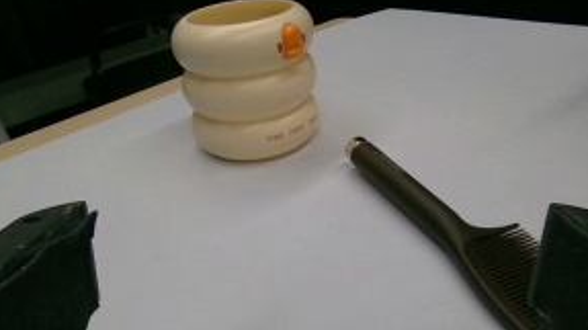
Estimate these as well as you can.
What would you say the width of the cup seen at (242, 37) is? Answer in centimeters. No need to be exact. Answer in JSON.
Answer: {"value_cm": 10}
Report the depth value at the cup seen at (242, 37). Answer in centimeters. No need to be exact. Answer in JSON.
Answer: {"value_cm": 29}
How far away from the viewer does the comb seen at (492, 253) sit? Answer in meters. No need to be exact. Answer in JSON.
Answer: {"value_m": 0.23}
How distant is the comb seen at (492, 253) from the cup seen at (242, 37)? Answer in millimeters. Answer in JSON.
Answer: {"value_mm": 198}
